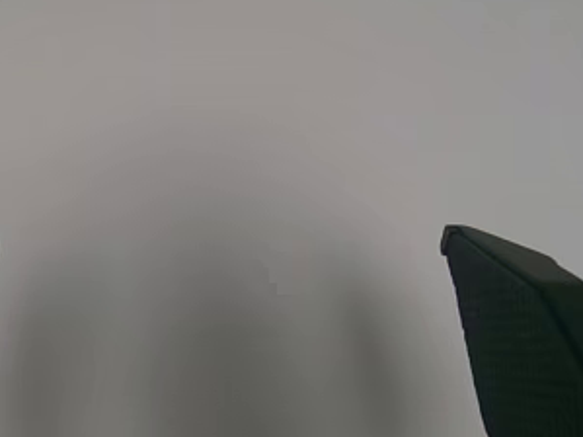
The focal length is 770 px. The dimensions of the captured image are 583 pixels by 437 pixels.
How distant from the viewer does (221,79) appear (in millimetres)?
232

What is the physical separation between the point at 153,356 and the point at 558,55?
16.2 cm

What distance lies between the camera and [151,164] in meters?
0.210

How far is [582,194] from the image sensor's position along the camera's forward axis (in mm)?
227

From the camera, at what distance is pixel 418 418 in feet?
0.604

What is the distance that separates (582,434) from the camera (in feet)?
0.299

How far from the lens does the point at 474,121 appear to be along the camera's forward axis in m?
0.236

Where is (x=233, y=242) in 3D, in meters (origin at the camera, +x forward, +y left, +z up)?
(0.200, 0.016, -0.006)

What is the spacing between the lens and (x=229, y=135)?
8.66 inches

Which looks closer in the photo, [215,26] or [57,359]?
[57,359]

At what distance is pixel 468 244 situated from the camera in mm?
127

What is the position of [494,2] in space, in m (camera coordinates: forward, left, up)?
(0.268, -0.066, 0.071)

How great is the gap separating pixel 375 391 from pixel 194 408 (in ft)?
0.140

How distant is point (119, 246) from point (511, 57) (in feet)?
0.457

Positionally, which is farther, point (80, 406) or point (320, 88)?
point (320, 88)

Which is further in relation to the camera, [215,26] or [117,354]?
[215,26]

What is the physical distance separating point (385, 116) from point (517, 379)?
0.441 feet

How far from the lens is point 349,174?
0.717ft

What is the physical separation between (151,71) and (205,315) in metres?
0.082

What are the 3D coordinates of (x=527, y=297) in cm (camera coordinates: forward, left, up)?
(10.7, -3.0, -1.0)

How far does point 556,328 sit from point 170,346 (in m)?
0.104
